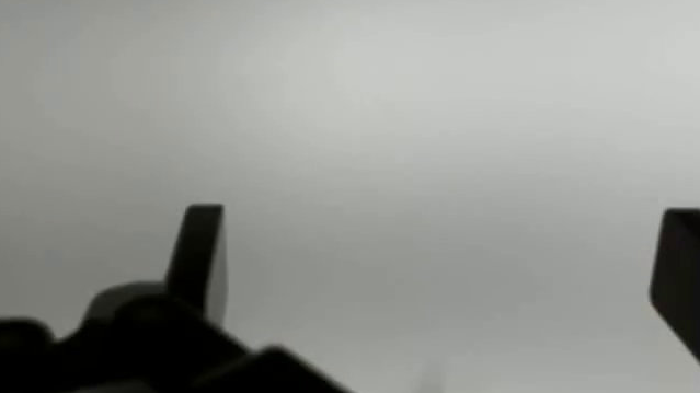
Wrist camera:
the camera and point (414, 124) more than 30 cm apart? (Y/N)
Y.
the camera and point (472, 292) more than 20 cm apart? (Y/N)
Y.
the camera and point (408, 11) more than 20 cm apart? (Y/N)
Y.
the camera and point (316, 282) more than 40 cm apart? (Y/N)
Y.
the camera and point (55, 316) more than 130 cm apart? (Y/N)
N.
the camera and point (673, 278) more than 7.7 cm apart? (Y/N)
Y.
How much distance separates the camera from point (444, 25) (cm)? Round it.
47 cm.
